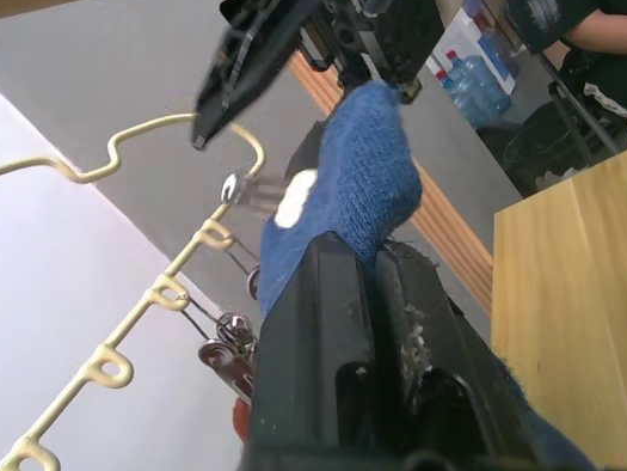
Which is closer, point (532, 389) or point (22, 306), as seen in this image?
point (532, 389)

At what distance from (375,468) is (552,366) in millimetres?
353

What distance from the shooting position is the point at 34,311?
28.38 inches

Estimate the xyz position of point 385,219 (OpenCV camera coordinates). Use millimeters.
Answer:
(14, -3, 92)

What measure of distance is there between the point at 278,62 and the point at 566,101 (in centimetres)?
108.4

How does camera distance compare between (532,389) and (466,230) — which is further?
(466,230)

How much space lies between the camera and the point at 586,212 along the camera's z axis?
1.479ft

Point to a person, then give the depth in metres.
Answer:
(606, 8), 0.859 metres

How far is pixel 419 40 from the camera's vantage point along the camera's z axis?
168 mm

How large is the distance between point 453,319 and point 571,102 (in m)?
1.149

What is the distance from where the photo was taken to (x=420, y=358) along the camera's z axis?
64 mm

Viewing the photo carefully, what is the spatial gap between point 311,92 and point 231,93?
0.998ft

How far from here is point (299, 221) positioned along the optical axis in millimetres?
113

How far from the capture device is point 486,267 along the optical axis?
0.489 metres

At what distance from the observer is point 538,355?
0.365 m

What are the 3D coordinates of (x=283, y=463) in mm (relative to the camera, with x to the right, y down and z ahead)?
(-3, 23, 47)

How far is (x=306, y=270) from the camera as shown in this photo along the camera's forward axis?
0.078 metres
